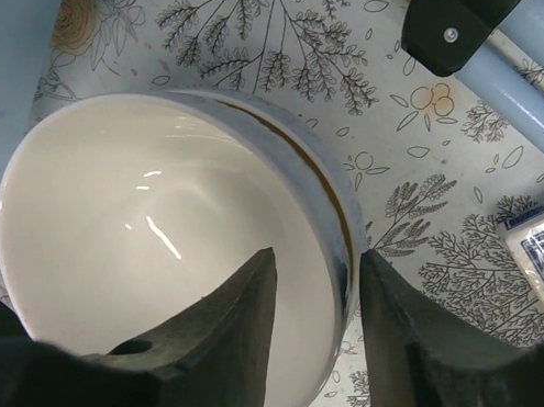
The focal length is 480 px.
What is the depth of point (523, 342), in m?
0.218
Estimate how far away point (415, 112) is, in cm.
20.1
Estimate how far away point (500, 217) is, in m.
0.205
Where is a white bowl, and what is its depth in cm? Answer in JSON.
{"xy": [157, 185], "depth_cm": 18.7}
